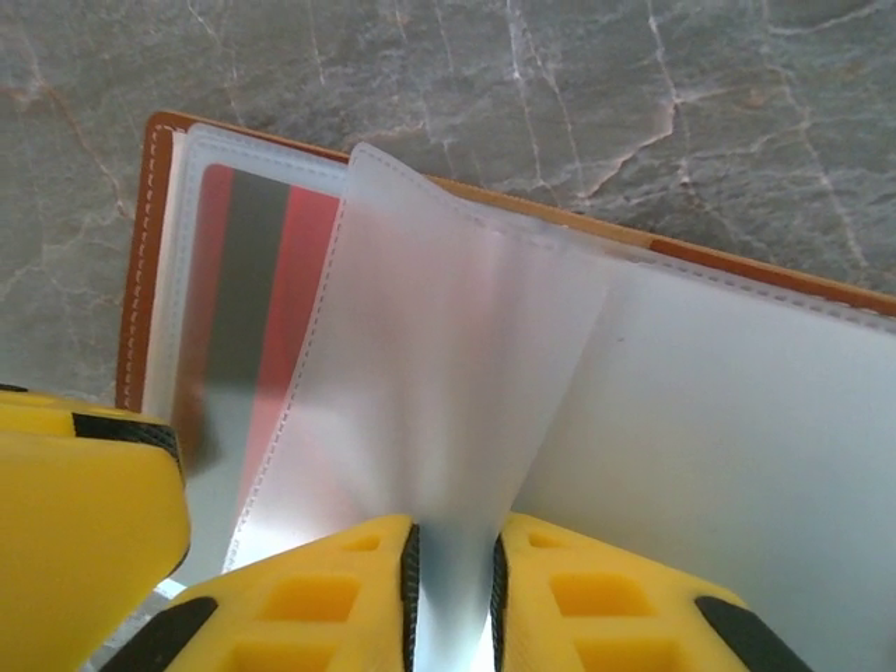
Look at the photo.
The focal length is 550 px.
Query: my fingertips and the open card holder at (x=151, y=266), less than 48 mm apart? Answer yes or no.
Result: No.
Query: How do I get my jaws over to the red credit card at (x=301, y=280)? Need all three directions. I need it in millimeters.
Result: For the jaws to reach the red credit card at (x=301, y=280), they need to travel 29 mm left, 36 mm up and 27 mm forward.
